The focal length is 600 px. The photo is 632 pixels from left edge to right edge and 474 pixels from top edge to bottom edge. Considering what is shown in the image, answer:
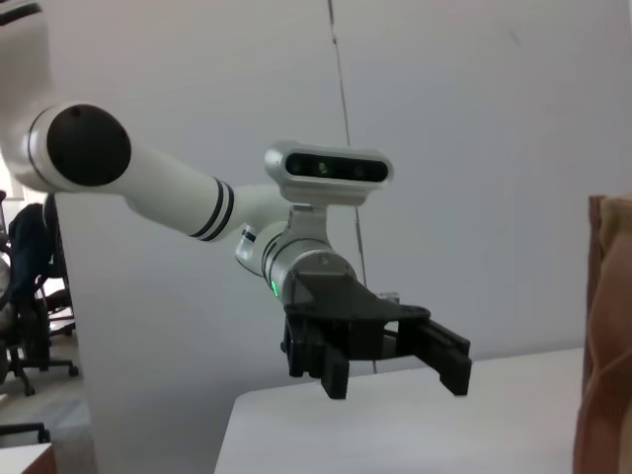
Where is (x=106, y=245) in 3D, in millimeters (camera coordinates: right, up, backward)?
(-291, -10, -809)

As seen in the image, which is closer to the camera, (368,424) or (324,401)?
(368,424)

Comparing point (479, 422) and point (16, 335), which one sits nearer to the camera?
point (479, 422)

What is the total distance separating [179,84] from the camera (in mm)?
775

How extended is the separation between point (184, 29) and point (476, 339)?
56.8 centimetres

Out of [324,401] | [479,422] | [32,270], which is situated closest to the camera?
[479,422]

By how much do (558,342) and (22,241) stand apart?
11.908 feet

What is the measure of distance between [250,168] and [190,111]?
10.6 centimetres

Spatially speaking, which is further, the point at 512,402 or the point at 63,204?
the point at 63,204

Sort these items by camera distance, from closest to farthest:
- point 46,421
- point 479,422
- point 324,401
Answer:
point 479,422 < point 324,401 < point 46,421

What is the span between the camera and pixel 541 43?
31.77 inches

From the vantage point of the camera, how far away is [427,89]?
0.800 metres

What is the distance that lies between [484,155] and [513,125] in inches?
2.17

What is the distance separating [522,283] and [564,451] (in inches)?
12.82

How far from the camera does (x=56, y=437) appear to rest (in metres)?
2.976

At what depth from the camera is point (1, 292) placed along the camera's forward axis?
3567 mm

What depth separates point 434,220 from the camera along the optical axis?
2.679 ft

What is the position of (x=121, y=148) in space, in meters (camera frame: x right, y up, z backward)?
(-0.148, 0.066, -0.443)

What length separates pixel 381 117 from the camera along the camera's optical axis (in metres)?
0.798

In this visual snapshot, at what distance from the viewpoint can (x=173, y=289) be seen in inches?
32.30

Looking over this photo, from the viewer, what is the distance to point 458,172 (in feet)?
2.671

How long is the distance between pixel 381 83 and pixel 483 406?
0.424 m

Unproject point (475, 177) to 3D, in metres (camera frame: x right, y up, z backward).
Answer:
(0.208, 0.083, -0.816)
